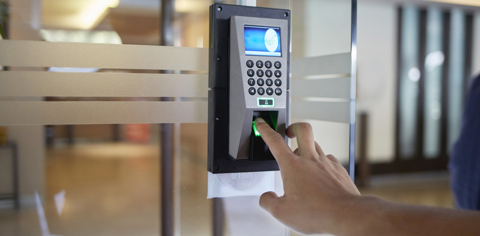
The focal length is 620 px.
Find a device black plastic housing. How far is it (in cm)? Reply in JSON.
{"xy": [221, 88], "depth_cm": 78.0}
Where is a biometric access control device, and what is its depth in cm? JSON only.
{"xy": [246, 85], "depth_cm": 76.0}
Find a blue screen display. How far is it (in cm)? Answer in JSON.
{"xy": [262, 41], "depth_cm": 77.4}
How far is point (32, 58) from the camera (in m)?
0.720
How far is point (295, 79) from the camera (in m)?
0.844
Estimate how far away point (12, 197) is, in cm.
72.3
